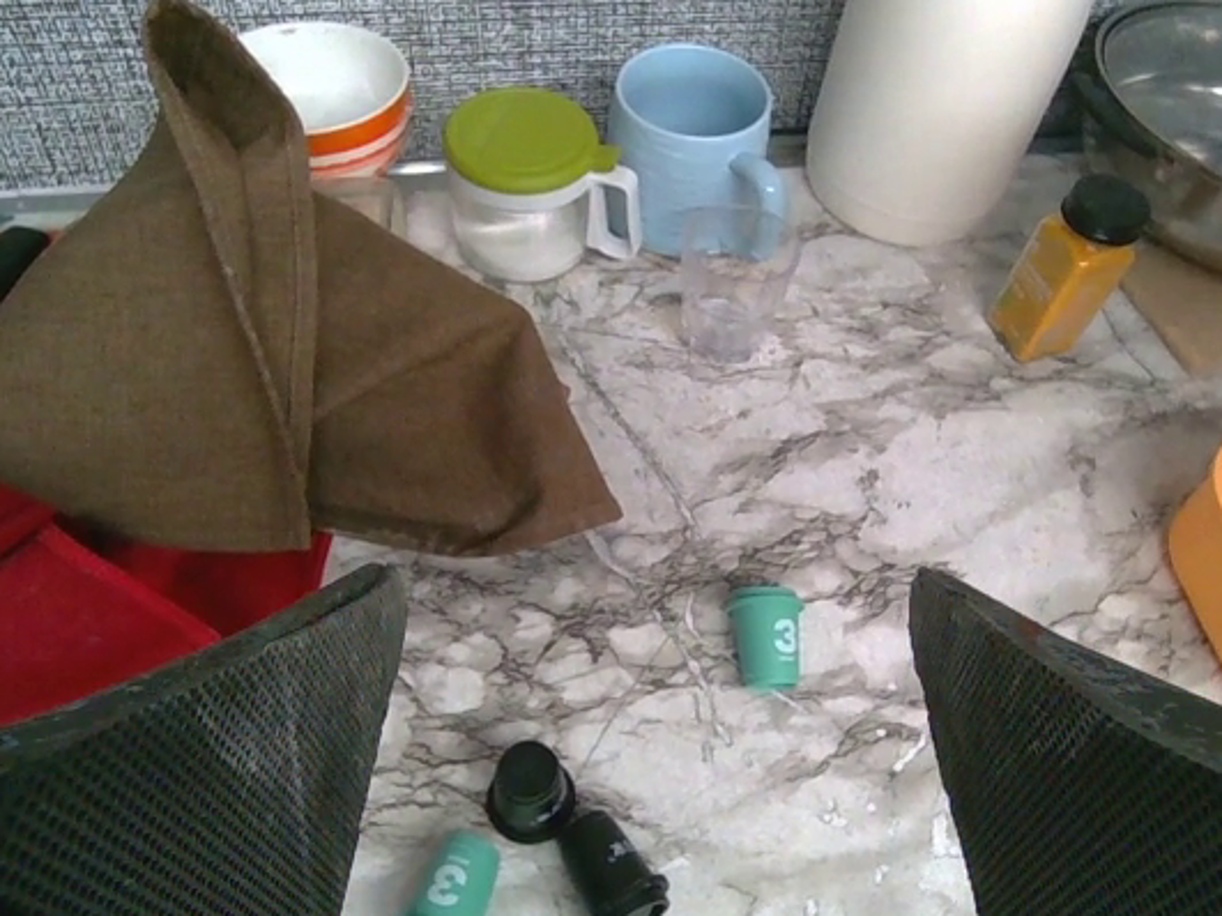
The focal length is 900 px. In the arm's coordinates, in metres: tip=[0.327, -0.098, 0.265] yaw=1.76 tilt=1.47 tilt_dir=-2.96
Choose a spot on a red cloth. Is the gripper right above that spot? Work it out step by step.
Red cloth: at (47, 617)
Where the gripper would land: (580, 863)
Gap right in the image ~ -0.216 m
Gap up in the image ~ 0.082 m
Image right, in the arm's axes = (cos(yaw), sin(yaw)) = (cos(1.76), sin(1.76)) = (-0.188, 0.982)
Image up, in the arm's axes = (-sin(yaw), cos(yaw)) = (-0.982, -0.188)
Move = gap right * image right + gap up * image up = -0.216 * (-0.188, 0.982) + 0.082 * (-0.982, -0.188) = (-0.040, -0.228) m
New position = tip + move = (0.327, -0.098) + (-0.040, -0.228) = (0.287, -0.326) m
Length of the move = sqrt((-0.040)**2 + (-0.228)**2) = 0.231 m
Lined up (within 0.02 m)? 0.231 >= 0.02, so no
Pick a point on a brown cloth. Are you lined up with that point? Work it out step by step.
Brown cloth: at (231, 369)
Where the gripper would land: (580, 863)
Gap right in the image ~ -0.167 m
Gap up in the image ~ 0.194 m
Image right, in the arm's axes = (cos(yaw), sin(yaw)) = (cos(1.76), sin(1.76)) = (-0.188, 0.982)
Image up, in the arm's axes = (-sin(yaw), cos(yaw)) = (-0.982, -0.188)
Move = gap right * image right + gap up * image up = -0.167 * (-0.188, 0.982) + 0.194 * (-0.982, -0.188) = (-0.159, -0.200) m
New position = tip + move = (0.327, -0.098) + (-0.159, -0.200) = (0.168, -0.298) m
Length of the move = sqrt((-0.159)**2 + (-0.200)**2) = 0.256 m
Lined up (within 0.02 m)? 0.256 >= 0.02, so no
